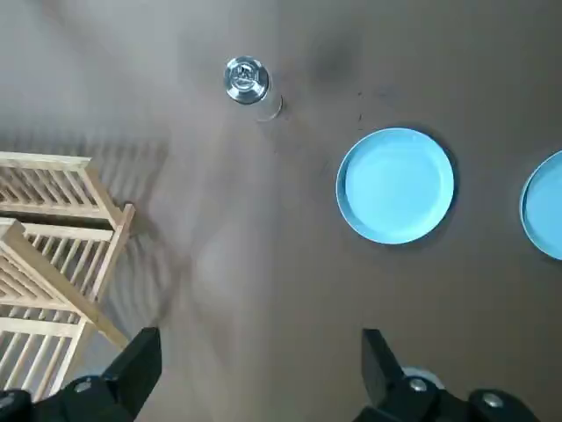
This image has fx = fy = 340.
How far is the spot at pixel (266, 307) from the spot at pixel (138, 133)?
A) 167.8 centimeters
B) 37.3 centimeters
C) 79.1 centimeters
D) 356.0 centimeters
B)
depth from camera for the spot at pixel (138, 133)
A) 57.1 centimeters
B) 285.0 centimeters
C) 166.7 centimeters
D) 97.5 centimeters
A)
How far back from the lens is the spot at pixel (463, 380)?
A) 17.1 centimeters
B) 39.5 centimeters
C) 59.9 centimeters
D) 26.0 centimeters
C)
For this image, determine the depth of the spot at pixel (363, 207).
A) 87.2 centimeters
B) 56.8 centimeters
B)
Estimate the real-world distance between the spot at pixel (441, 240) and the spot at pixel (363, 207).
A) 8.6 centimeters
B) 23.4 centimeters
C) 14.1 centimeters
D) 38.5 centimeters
C)
